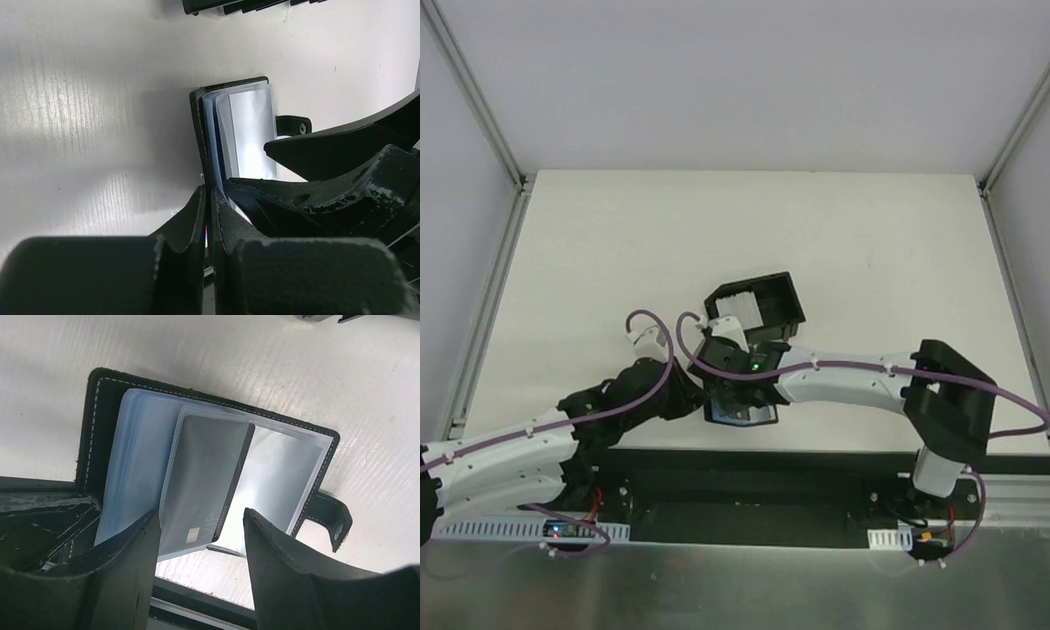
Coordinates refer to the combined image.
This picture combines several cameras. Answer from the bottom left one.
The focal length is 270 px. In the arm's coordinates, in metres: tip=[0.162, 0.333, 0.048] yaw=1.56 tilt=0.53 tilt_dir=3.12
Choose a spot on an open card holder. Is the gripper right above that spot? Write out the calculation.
Open card holder: at (100, 408)
Where the gripper would land: (201, 503)
Offset right in the image ~ -0.039 m
Offset up in the image ~ 0.059 m
Image right, in the arm's axes = (cos(yaw), sin(yaw)) = (cos(1.56), sin(1.56)) = (0.011, 1.000)
Image up, in the arm's axes = (-sin(yaw), cos(yaw)) = (-1.000, 0.011)
Move = offset right * image right + offset up * image up = -0.039 * (0.011, 1.000) + 0.059 * (-1.000, 0.011) = (-0.059, -0.038) m
Goal = tip + move = (0.162, 0.333) + (-0.059, -0.038) = (0.103, 0.295) m
Distance to move = sqrt((-0.059)**2 + (-0.038)**2) = 0.070 m
Lined up (within 0.02 m)? 0.070 >= 0.02, so no
